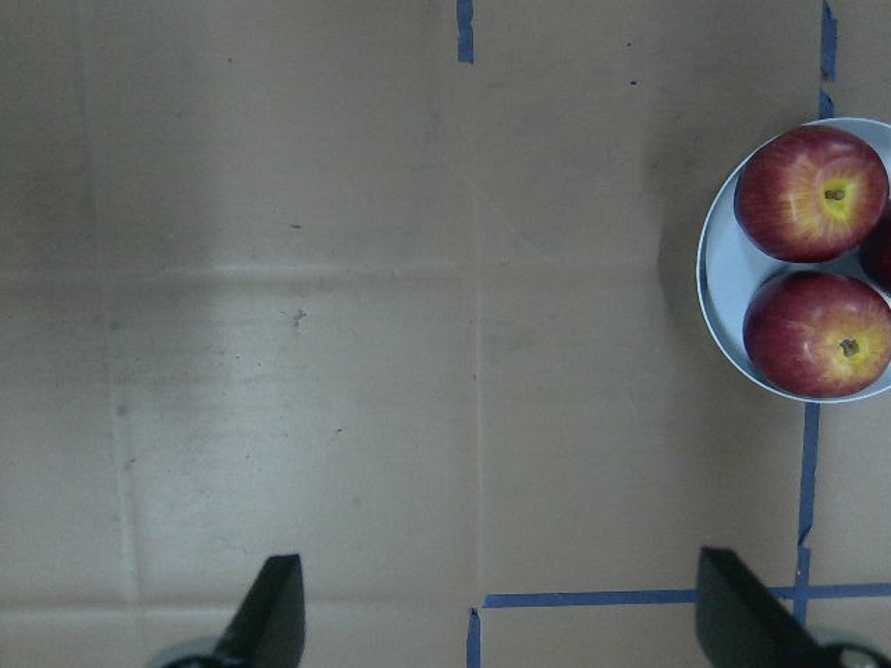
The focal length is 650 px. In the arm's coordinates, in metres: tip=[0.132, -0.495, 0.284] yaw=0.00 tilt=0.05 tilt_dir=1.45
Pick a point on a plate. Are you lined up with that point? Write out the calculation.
Plate: pixel (716, 294)
Going straight down, the gripper lands at: (464, 391)
Offset right in the image ≈ 0.168 m
Offset up in the image ≈ 0.064 m
Image right, in the arm's axes = (cos(yaw), sin(yaw)) = (cos(0.00), sin(0.00)) = (1.000, 0.000)
Image up, in the arm's axes = (-sin(yaw), cos(yaw)) = (0.000, 1.000)
Move = offset right × image right + offset up × image up = 0.168 × (1.000, 0.000) + 0.064 × (0.000, 1.000) = (0.168, 0.064) m
Goal = tip + move = (0.132, -0.495) + (0.168, 0.064) = (0.300, -0.431) m
Distance to move = √(0.168² + 0.064²) = 0.180 m
Lined up (within 0.02 m)? 0.180 ≥ 0.02, so no
